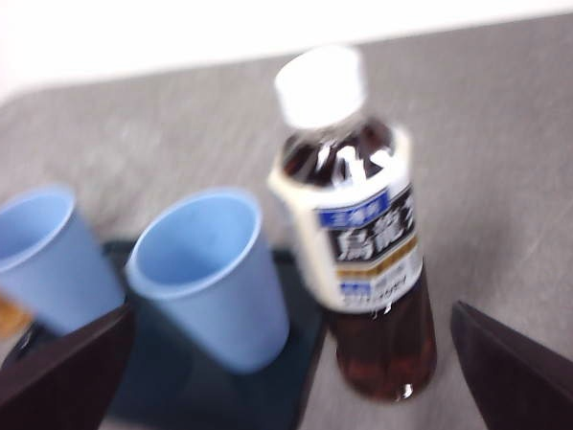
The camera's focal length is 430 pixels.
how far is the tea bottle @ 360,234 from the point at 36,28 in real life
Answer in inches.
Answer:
34.4 inches
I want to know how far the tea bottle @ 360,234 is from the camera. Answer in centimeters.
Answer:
17.3 centimeters
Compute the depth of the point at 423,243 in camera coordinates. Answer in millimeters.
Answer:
348 millimeters
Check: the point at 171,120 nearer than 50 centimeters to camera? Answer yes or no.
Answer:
no
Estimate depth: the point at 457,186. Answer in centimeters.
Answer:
38.4 centimeters
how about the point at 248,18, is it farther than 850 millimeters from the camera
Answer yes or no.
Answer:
no
